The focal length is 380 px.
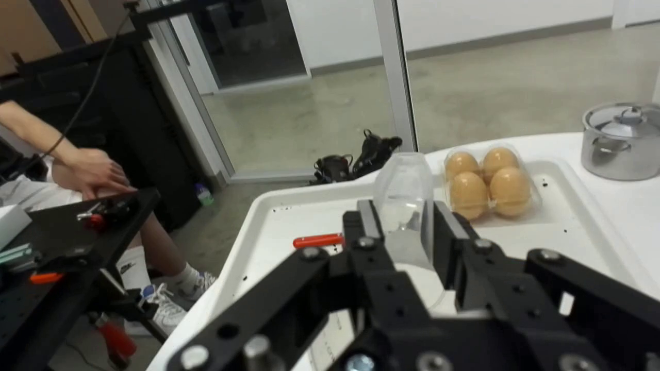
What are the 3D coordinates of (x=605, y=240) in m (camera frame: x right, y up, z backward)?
(0.282, -0.056, -0.385)

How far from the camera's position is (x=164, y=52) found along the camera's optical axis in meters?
2.074

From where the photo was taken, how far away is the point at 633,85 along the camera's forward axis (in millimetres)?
2113

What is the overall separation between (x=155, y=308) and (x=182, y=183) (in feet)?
5.596

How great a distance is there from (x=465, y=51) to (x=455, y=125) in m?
1.271

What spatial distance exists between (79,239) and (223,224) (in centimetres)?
146.5

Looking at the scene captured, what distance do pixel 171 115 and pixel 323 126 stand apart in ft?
3.315

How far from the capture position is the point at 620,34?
2666mm

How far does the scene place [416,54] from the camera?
3.248m

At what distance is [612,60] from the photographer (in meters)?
2.392

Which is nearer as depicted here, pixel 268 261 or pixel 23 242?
pixel 268 261

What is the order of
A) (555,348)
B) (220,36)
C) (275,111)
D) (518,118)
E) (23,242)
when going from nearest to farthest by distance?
(555,348)
(23,242)
(518,118)
(275,111)
(220,36)

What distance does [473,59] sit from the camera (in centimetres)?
298.7

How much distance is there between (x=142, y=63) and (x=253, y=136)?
1020 millimetres

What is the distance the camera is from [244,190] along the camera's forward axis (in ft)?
7.414

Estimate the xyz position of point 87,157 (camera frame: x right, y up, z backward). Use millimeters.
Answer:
(-747, 88, -1174)

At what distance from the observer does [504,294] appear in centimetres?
9.5

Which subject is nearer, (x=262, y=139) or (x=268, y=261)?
(x=268, y=261)

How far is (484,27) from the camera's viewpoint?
298.8 cm

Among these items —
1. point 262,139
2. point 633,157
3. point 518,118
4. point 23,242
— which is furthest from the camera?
point 262,139

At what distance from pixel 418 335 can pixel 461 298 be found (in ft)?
0.193

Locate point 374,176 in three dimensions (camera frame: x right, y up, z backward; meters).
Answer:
(0.075, 0.015, -0.616)

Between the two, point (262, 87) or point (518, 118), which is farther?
point (262, 87)
